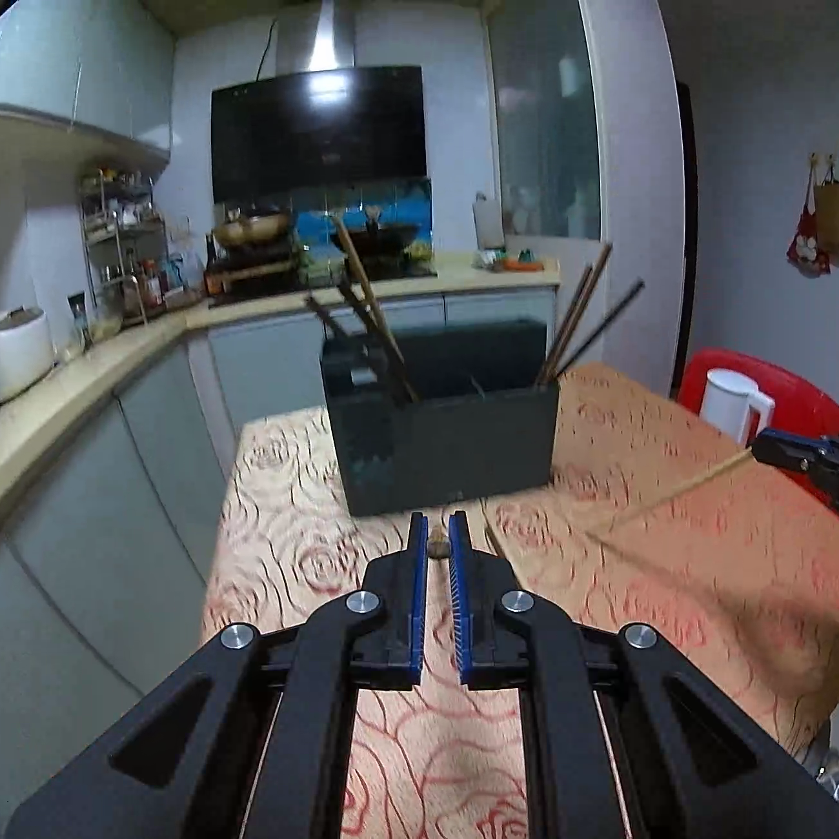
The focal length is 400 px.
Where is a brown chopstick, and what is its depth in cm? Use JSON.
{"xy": [617, 310], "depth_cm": 30.1}
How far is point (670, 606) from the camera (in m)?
0.252
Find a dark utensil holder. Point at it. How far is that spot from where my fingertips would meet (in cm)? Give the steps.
Where the fingertips would meet: pixel (431, 532), depth ≈ 13.1 cm
Dark utensil holder: pixel (477, 435), depth ≈ 35.9 cm
Forward = object depth − fingertip depth = 35.9 − 13.1 = 22.8 cm
Right of the fingertips ≈ 4.2 cm
Down from the fingertips ≈ -2.9 cm
Total distance = √(forward² + right² + down²) = √(22.8² + 4.2² + (-2.9)²) = 23.4 cm
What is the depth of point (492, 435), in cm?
36.2
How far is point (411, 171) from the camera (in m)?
1.329
